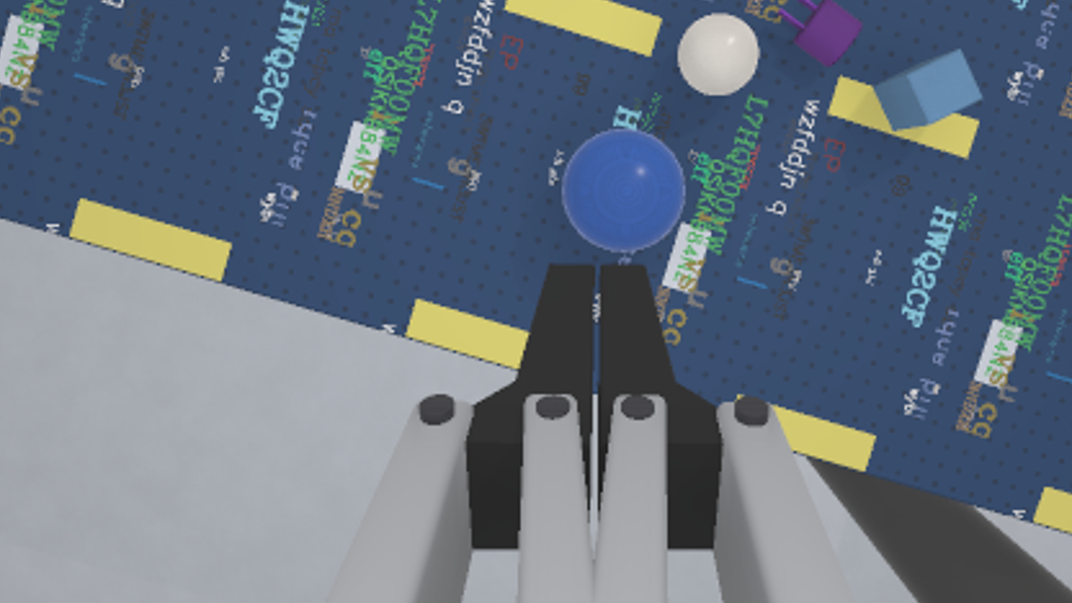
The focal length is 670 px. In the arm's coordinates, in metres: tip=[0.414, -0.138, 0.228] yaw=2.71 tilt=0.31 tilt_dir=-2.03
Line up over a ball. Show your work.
Ball: pixel (624, 189)
Spot straight below the gripper: (594, 233)
Error right in the image ≈ 0.015 m
Error up in the image ≈ 0.022 m
Image right, in the arm's axes = (cos(yaw), sin(yaw)) = (cos(2.71), sin(2.71)) = (-0.908, 0.418)
Image up, in the arm's axes = (-sin(yaw), cos(yaw)) = (-0.418, -0.908)
Move = error right · image right + error up · image up = 0.015 · (-0.908, 0.418) + 0.022 · (-0.418, -0.908) = (-0.023, -0.014) m
New position = tip + move = (0.414, -0.138) + (-0.023, -0.014) = (0.391, -0.152) m
Length of the move = √((-0.023)² + (-0.014)²) = 0.027 m
Lined up already (within 0.02 m)? 0.027 ≥ 0.02, so no
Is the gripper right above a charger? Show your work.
Charger: pixel (823, 29)
Spot straight below the gripper: (594, 233)
Error right in the image ≈ 0.123 m
Error up in the image ≈ 0.108 m
Image right, in the arm's axes = (cos(yaw), sin(yaw)) = (cos(2.71), sin(2.71)) = (-0.908, 0.418)
Image up, in the arm's axes = (-sin(yaw), cos(yaw)) = (-0.418, -0.908)
Move = error right · image right + error up · image up = 0.123 · (-0.908, 0.418) + 0.108 · (-0.418, -0.908) = (-0.157, -0.047) m
New position = tip + move = (0.414, -0.138) + (-0.157, -0.047) = (0.257, -0.185) m
Length of the move = √((-0.157)² + (-0.047)²) = 0.164 m
Lined up (within 0.02 m)? 0.164 ≥ 0.02, so no
